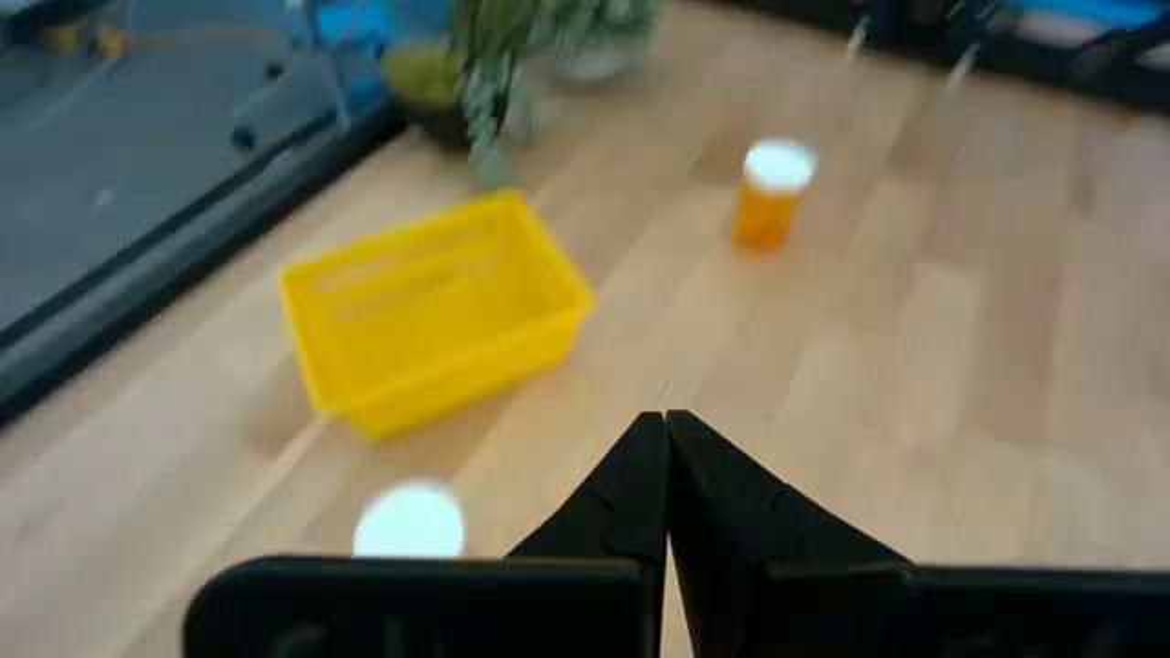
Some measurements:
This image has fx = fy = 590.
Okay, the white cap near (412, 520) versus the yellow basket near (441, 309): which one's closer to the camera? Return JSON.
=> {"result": "white cap"}
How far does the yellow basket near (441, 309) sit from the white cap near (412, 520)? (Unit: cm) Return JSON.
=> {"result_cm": 17.8}
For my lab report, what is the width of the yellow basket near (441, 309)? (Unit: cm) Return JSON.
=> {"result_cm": 15.0}
